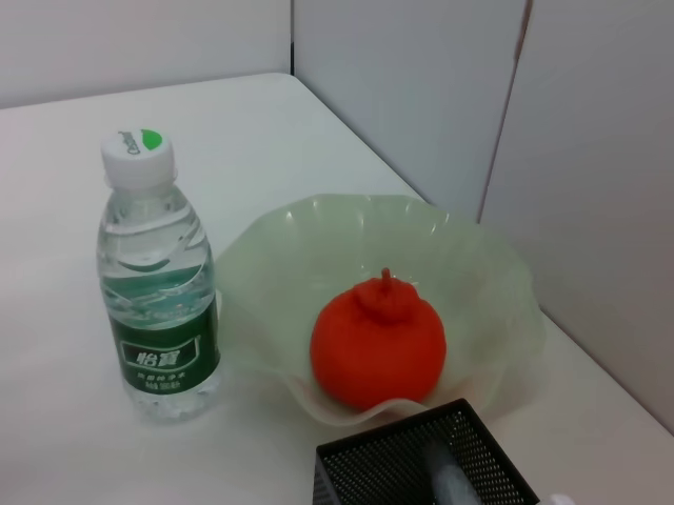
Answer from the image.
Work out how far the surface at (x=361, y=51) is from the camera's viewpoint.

Depth: 65.1 centimetres.

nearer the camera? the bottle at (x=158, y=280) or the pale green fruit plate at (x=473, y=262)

the bottle

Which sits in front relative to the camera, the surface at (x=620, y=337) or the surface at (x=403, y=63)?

the surface at (x=620, y=337)

